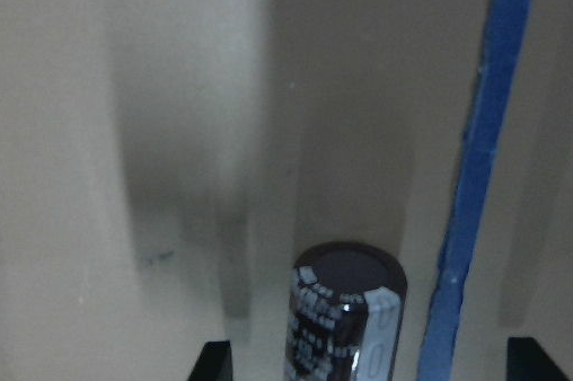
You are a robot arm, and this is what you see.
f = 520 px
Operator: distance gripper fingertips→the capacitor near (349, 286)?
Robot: Approximately 4.3 centimeters.
